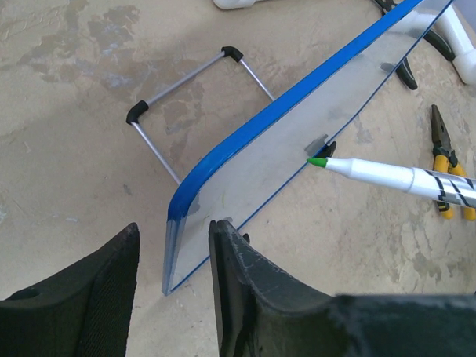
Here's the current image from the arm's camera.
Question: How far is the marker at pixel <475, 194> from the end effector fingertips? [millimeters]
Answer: ~109 mm

